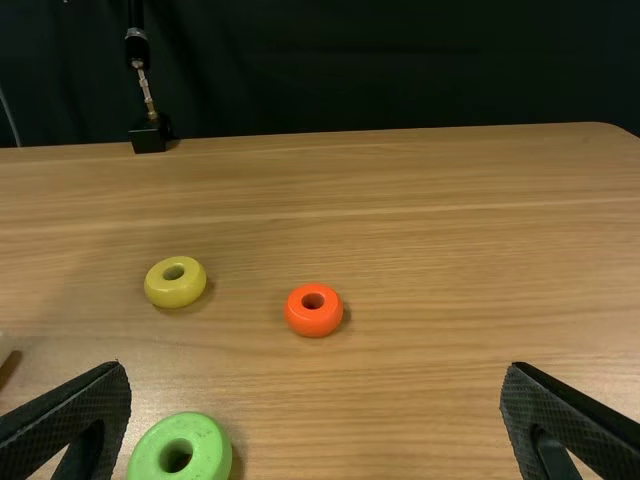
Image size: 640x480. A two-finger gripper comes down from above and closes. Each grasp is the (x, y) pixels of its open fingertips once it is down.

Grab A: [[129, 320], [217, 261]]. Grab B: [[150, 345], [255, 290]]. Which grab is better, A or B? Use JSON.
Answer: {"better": "A", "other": "misses"}

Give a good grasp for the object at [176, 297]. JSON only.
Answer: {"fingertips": [[135, 302], [218, 274]]}

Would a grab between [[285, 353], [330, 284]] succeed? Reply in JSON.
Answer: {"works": true}

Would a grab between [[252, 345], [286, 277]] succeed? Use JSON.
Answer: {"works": false, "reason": "misses"}

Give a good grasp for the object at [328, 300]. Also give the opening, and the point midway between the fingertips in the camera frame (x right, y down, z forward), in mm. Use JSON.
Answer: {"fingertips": [[271, 319], [357, 315]], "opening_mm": 65, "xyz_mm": [1, 57, 294]}

